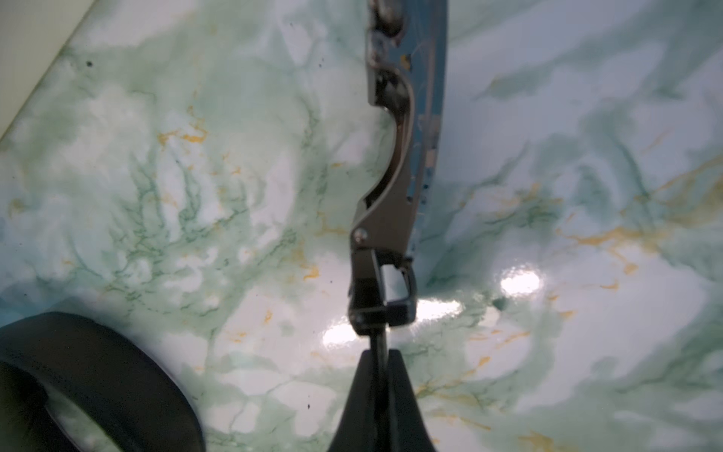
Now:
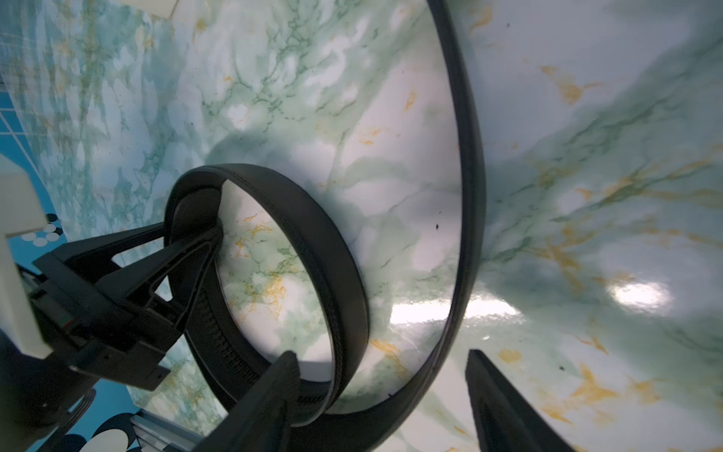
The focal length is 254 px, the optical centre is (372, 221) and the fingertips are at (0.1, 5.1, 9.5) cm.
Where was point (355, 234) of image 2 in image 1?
[240, 408]
